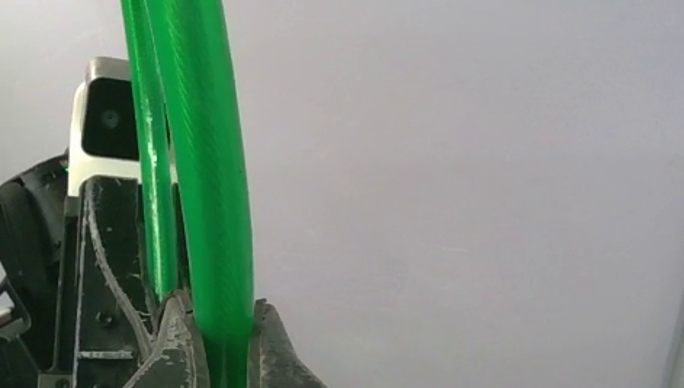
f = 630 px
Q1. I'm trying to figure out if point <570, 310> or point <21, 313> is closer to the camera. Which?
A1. point <21, 313>

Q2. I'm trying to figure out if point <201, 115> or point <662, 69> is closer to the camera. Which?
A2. point <201, 115>

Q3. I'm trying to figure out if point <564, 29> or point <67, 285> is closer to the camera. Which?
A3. point <67, 285>

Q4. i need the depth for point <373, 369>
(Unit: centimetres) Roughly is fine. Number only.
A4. 80

